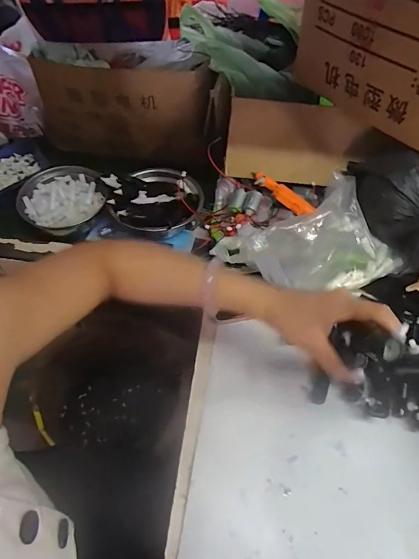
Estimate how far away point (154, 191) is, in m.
0.604
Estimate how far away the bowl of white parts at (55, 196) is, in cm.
62.7
